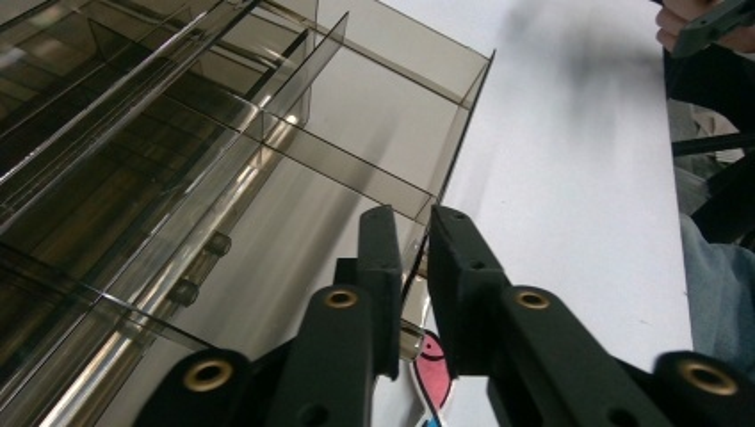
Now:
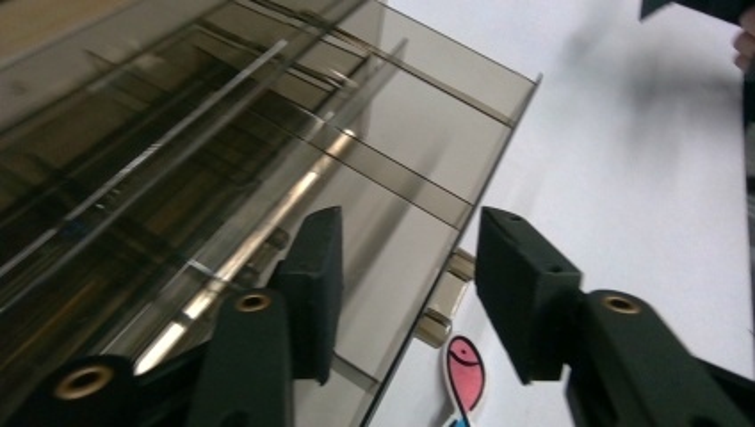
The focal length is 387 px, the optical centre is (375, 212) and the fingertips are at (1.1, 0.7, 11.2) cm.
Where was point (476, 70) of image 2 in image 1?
[424, 45]
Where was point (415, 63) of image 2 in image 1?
[357, 38]
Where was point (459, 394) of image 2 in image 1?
[427, 391]
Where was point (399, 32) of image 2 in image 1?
[338, 3]
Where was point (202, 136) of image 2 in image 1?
[110, 127]
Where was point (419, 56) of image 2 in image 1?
[361, 30]
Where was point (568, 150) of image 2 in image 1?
[515, 128]
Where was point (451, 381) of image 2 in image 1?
[418, 379]
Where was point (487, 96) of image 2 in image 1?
[437, 75]
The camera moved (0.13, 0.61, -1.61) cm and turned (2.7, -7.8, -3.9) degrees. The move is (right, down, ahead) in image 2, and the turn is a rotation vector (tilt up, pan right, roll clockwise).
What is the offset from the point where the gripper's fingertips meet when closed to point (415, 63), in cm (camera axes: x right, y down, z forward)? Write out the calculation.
Same point in image 1: (357, 38)
Lens distortion: small
Corrected for the turn = (357, 38) rotated by (-2.7, 7.8, 3.9) degrees = (421, 60)
Shift in x = 421 - 415 = 6 px, too small to triangulate
Depth by eye ≈ 19.9 cm
Right of the camera = (x - centre x) * depth / focal length = (415 - 375) * 19.9 / 387 = 2.1 cm
Down from the camera = (y - centre y) * depth / focal length = (63 - 212) * 19.9 / 387 = -7.7 cm
Offset = (right, down, depth) - fingertips = (2.1, -7.7, 19.9) - (1.1, 0.7, 11.2) = (1.0, -8.4, 8.7) cm
Between the fingers? no
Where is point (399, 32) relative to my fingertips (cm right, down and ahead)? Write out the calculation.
Same point in image 1: (338, 3)
Lens distortion: small
Corrected for the turn = (338, 3) rotated by (-2.7, 7.8, 3.9) degrees = (404, 26)
Shift in y = 26 - 32 = -6 px, too small to triangulate
Depth by eye ≈ 19.4 cm
Right of the camera = (x - centre x) * depth / focal length = (399 - 375) * 19.4 / 387 = 1.2 cm
Down from the camera = (y - centre y) * depth / focal length = (32 - 212) * 19.4 / 387 = -9.0 cm
Offset = (right, down, depth) - fingertips = (1.2, -9.0, 19.4) - (1.1, 0.7, 11.2) = (0.1, -9.7, 8.2) cm
Between the fingers? no
